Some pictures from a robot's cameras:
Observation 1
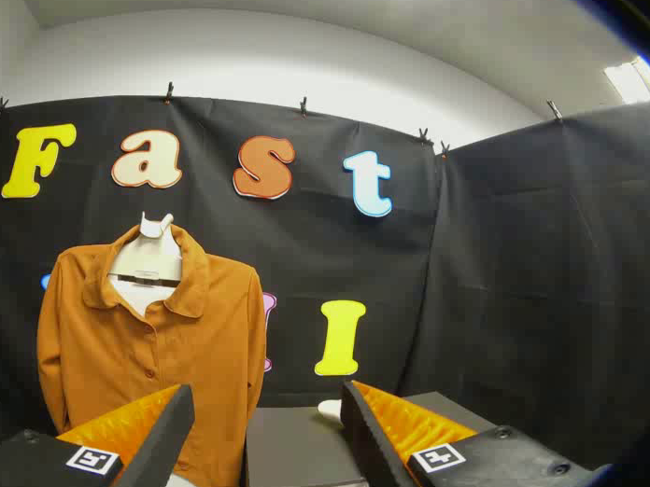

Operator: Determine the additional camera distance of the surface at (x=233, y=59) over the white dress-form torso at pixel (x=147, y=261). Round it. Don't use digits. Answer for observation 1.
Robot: fifty-seven centimetres
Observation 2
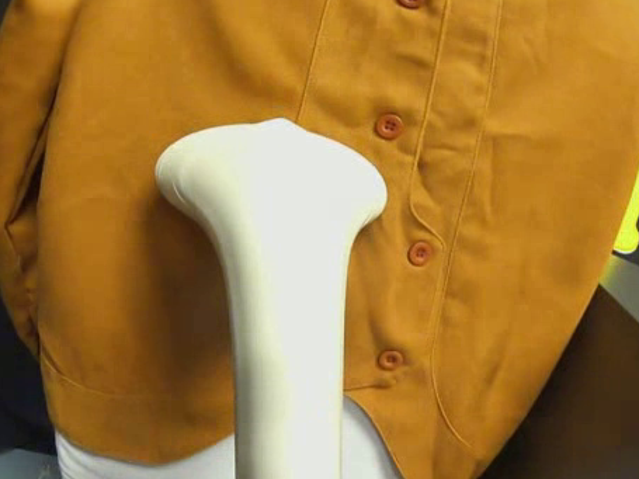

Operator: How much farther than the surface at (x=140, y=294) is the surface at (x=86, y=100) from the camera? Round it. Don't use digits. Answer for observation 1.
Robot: thirty-one centimetres
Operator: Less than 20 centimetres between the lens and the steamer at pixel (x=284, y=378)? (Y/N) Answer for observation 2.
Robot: Y
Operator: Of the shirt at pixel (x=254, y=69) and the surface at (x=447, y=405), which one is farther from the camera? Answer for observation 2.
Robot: the surface at (x=447, y=405)
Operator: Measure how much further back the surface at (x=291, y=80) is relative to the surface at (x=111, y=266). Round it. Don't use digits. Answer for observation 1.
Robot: sixty-eight centimetres
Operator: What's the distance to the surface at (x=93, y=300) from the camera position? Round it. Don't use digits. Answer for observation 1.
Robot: forty-one centimetres
